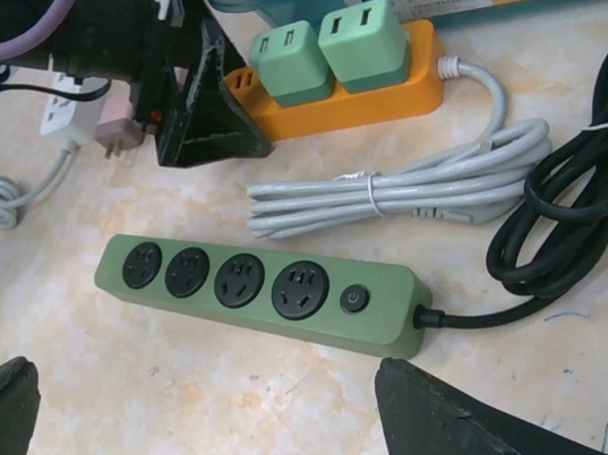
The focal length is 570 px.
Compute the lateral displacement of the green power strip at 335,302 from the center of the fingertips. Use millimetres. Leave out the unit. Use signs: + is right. 65
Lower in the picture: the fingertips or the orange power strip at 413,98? The fingertips.
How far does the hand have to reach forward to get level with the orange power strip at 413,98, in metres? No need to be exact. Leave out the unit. 0.23
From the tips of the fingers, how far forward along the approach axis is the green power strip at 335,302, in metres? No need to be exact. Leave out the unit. 0.12
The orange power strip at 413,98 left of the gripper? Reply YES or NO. NO.
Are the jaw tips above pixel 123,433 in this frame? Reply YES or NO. YES.
